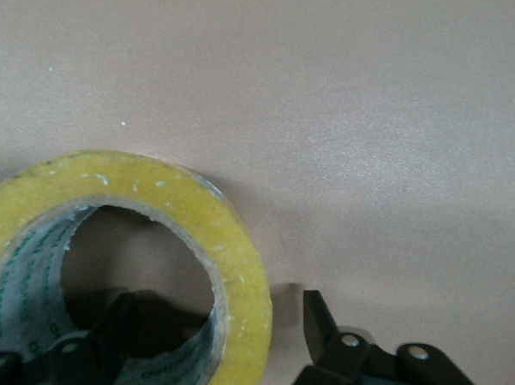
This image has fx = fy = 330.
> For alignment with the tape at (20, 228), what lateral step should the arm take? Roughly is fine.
Around 6 centimeters to the left.
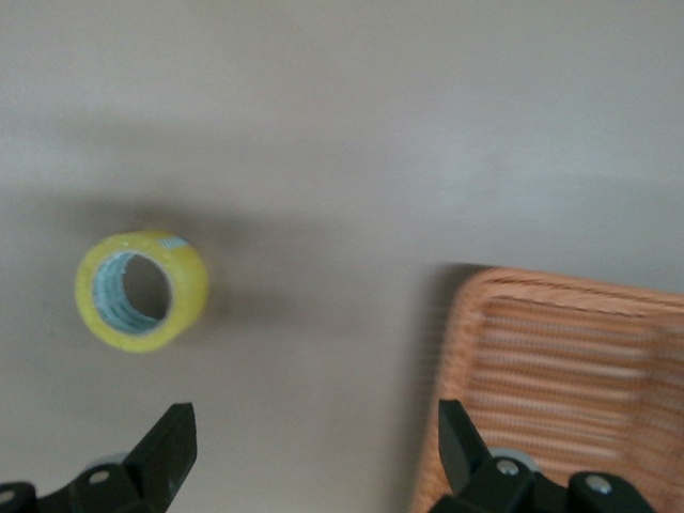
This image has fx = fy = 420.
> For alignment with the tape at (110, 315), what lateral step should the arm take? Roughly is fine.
Around 21 centimeters to the left.
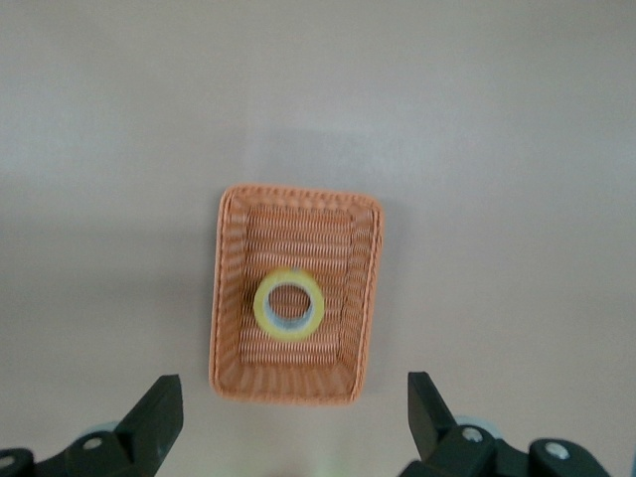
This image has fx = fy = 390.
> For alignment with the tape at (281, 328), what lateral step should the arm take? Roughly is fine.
Around 5 centimeters to the left.
